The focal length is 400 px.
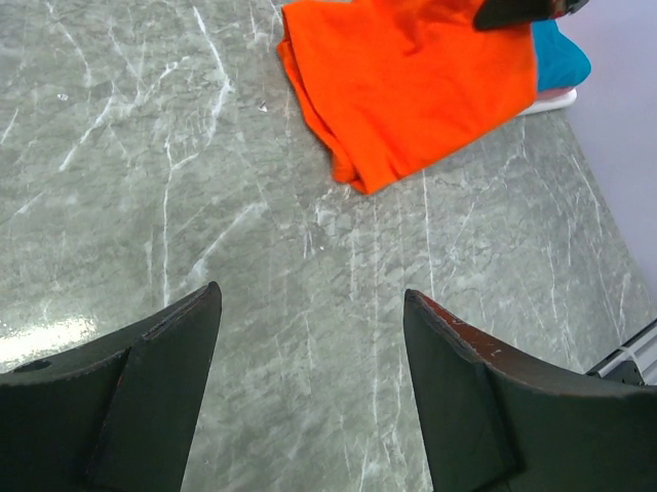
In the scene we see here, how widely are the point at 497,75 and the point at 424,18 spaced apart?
0.316 ft

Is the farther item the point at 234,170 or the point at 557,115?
the point at 557,115

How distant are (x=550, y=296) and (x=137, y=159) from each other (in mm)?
535

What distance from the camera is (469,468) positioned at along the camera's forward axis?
8.2 centimetres

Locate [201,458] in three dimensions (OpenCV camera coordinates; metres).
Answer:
(-0.094, 0.157, 0.298)

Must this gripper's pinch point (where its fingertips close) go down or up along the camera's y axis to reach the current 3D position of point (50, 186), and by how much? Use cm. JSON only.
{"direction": "up", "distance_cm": 6.6}

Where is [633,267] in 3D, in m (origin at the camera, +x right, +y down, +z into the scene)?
(0.529, 0.032, 0.685)

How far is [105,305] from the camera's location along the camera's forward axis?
0.977 ft

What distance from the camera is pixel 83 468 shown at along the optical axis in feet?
0.233

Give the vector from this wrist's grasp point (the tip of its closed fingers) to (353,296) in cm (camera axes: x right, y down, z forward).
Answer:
(3.2, 3.0, 25.2)

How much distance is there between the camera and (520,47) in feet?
1.336

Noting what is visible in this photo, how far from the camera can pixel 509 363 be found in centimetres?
8.0

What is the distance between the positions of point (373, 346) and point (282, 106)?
0.269m

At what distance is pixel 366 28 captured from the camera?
426 mm

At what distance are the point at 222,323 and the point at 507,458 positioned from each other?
294 millimetres

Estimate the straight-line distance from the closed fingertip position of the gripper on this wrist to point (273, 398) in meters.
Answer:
0.218

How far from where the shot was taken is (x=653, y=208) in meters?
0.669

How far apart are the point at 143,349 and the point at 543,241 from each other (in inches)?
23.93

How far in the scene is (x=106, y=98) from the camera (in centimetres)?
34.4

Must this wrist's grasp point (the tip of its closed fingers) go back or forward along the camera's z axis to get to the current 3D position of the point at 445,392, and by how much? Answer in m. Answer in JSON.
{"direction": "back", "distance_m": 0.052}

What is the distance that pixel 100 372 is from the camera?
2.87 inches

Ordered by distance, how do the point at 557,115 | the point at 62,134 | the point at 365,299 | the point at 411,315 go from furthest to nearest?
1. the point at 557,115
2. the point at 365,299
3. the point at 62,134
4. the point at 411,315

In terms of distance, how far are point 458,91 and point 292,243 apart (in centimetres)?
23.9

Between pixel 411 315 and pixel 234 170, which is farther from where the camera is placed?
pixel 234 170

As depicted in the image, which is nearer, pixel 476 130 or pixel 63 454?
pixel 63 454

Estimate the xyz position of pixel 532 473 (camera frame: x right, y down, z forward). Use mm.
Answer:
(32, 35, 61)

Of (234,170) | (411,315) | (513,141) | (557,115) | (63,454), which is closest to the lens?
(63,454)
